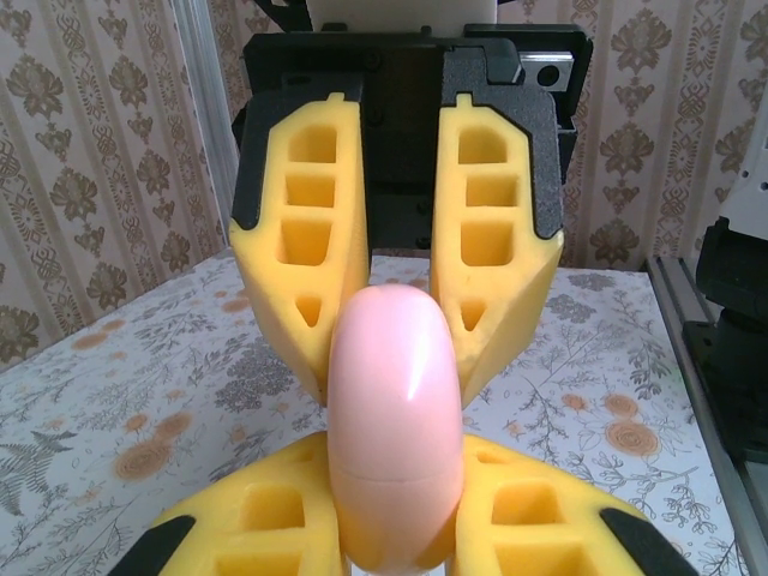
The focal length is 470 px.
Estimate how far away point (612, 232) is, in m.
0.69
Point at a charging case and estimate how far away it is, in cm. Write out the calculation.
Location: (396, 396)
Edge pixels: (328, 429), (462, 429)
Size in pixels = 462 − 328 = 134 px
True size ≈ 1.9 cm
Depth = focal length × true size ÷ size in pixels = 470 × 1.9 ÷ 134 = 6.7 cm
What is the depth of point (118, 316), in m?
0.64
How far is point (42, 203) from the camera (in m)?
0.59
